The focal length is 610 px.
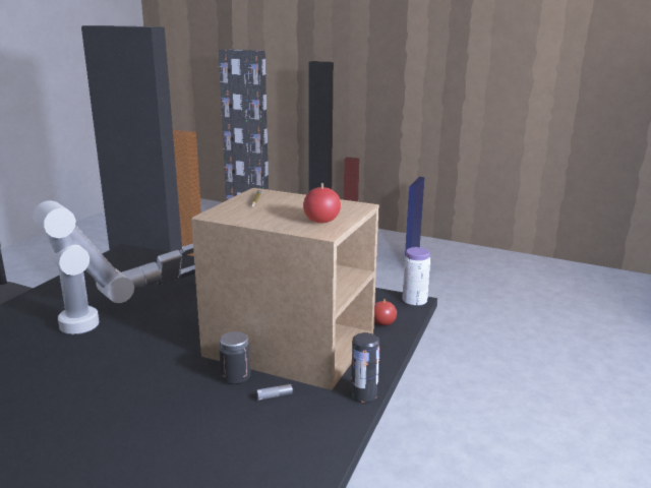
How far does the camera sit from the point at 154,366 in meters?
1.340

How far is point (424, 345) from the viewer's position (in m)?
2.876

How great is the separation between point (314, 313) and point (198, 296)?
0.903 feet

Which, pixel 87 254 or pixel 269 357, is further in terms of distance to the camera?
pixel 87 254

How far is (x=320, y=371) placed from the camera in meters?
1.258

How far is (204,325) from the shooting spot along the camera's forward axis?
1346 mm

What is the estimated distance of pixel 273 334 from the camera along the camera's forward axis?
1277mm

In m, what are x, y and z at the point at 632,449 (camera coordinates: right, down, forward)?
(1.099, 0.738, 2.203)

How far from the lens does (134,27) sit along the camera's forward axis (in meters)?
2.223

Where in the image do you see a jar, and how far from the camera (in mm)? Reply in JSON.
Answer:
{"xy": [416, 276], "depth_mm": 1587}

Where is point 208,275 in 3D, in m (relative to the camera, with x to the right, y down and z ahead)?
(-0.248, 0.065, 1.295)

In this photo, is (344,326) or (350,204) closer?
(350,204)

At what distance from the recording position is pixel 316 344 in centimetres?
124.0

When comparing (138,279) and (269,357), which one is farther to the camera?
(138,279)

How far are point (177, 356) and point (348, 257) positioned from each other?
446 mm

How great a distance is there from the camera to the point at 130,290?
1.555 meters

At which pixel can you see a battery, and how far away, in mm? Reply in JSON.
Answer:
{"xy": [274, 391], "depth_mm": 1226}

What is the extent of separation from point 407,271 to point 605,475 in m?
1.132

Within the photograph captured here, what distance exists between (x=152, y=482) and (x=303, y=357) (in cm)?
38.3

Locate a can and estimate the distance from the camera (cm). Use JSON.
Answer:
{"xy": [364, 367], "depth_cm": 118.9}
